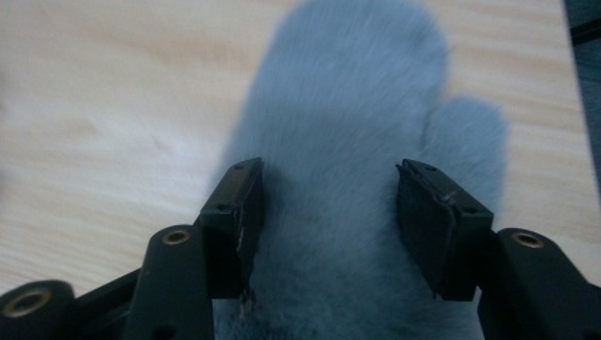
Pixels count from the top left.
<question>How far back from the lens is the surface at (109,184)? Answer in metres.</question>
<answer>It's about 0.133 metres away.</answer>
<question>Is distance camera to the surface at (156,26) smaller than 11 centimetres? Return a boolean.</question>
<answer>false</answer>
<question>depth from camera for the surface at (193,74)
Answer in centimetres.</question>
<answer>16.2 centimetres.</answer>
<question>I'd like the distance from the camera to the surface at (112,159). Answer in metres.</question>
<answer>About 0.139 metres from the camera.</answer>
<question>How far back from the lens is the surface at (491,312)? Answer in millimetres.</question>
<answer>It's roughly 65 millimetres from the lens.</answer>
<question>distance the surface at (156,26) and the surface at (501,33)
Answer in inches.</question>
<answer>Straight line: 7.9 inches.</answer>
